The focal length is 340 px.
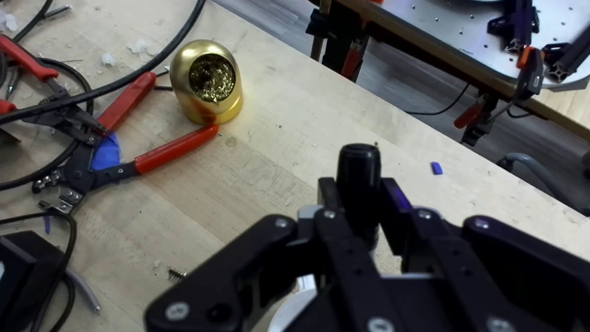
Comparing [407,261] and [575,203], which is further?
[575,203]

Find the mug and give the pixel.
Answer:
[289,309]

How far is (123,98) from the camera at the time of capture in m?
0.35

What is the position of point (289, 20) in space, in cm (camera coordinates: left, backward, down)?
(3.6, -164.1, -71.1)

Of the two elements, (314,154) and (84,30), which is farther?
(84,30)

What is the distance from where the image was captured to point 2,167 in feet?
1.07

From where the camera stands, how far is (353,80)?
727 mm

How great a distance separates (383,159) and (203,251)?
202 mm

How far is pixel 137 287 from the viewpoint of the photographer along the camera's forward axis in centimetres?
29.3

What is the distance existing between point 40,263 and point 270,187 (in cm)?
19.3

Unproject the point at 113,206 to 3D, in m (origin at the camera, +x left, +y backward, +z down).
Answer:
(0.174, -0.320, 0.037)

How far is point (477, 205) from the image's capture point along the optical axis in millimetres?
342

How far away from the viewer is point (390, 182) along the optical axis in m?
0.16

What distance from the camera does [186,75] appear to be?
30.9 centimetres

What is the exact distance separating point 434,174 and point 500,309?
0.30 metres

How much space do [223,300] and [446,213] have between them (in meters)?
0.30

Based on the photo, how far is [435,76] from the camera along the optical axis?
5.160 feet

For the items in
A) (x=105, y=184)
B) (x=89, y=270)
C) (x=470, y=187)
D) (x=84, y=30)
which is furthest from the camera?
(x=84, y=30)
